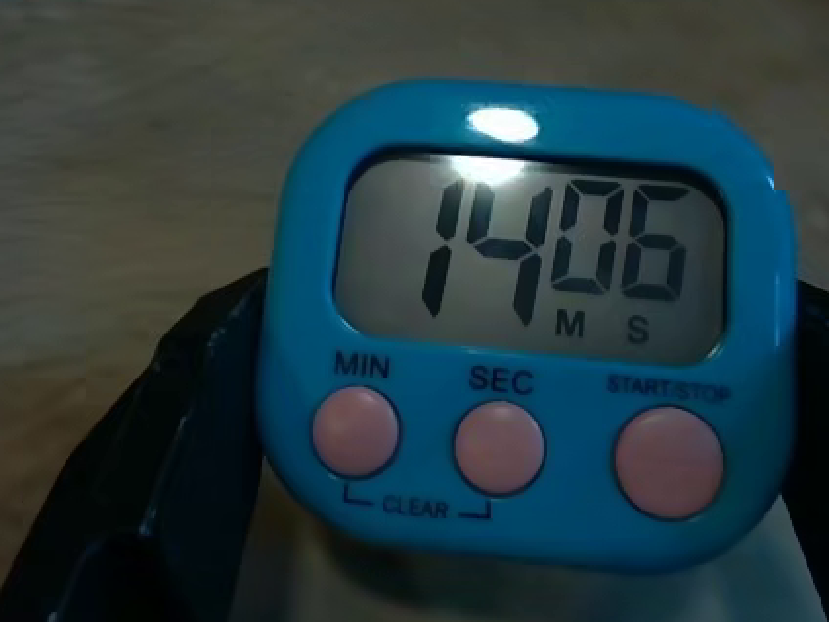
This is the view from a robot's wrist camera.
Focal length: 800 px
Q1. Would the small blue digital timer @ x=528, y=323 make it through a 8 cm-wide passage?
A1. Yes.

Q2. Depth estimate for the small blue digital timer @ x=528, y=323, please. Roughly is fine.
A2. 4 in.

